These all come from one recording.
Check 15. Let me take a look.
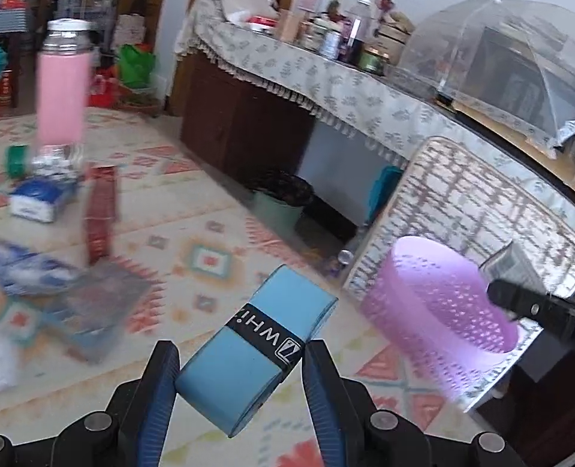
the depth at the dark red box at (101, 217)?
26.8cm
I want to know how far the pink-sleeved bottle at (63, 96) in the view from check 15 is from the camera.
37.5cm
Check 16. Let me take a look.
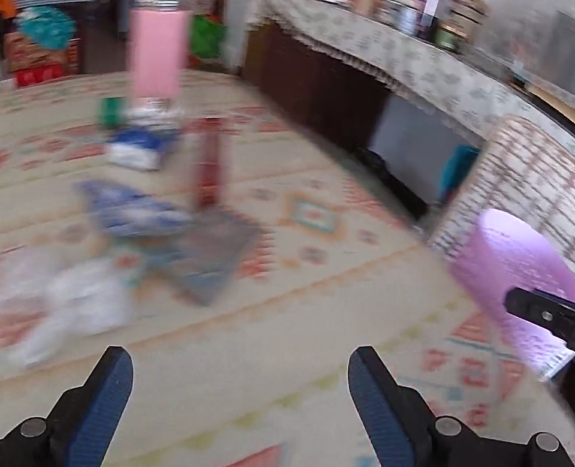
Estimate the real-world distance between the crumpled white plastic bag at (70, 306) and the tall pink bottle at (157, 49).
35.0cm
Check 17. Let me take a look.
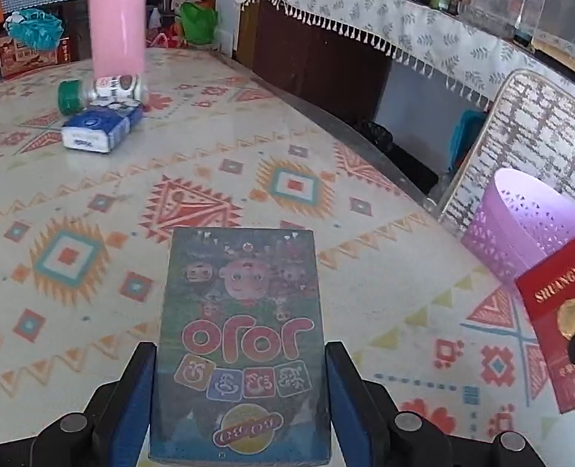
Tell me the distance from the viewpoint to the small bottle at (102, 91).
33.9cm
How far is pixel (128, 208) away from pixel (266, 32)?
149.4cm
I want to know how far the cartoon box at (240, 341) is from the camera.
11.2cm
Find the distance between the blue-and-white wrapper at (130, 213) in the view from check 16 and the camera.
24.5cm
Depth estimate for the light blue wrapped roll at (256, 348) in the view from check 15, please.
11.1cm
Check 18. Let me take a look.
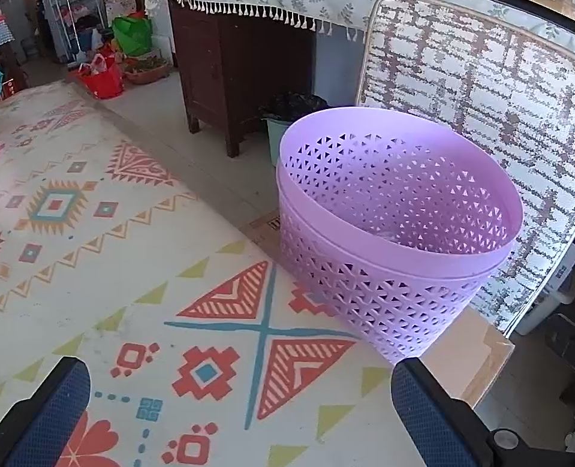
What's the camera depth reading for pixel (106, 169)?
31.2cm
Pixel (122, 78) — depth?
234.5cm
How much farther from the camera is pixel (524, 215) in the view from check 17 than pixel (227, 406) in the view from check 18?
26.0cm
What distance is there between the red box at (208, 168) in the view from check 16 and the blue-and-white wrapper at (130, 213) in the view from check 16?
7.6cm
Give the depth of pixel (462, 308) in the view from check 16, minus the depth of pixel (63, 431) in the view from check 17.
25.7cm
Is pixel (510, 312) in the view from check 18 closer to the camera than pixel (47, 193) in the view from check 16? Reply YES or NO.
NO
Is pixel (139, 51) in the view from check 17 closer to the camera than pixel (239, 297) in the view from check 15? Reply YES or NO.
NO
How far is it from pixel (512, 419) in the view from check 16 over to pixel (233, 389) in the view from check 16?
23.3cm
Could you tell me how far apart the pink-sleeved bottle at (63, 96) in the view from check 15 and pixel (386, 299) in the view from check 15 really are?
45.8cm
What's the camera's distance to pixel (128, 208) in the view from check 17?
25.6cm
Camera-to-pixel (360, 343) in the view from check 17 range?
20.7cm
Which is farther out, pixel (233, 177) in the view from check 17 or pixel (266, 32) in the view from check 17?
pixel (266, 32) in the view from check 17
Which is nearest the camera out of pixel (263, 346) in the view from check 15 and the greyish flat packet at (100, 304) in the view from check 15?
pixel (263, 346) in the view from check 15
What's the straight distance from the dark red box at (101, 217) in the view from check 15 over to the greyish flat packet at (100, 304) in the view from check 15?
7.1cm
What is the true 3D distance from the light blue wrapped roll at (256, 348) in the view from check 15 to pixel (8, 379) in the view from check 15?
18.7cm
